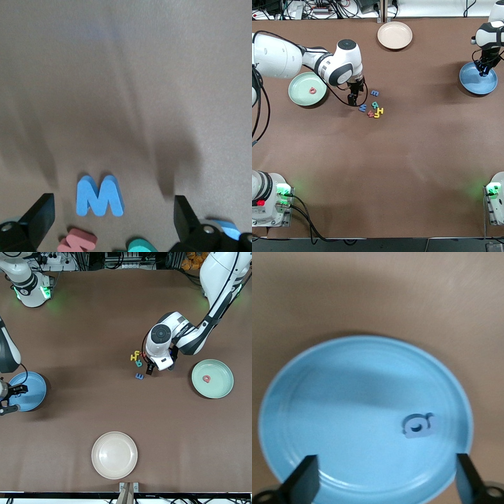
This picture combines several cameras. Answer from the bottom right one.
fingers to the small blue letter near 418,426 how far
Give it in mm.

About 95 mm straight-line.

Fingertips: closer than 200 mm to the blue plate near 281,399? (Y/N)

Y

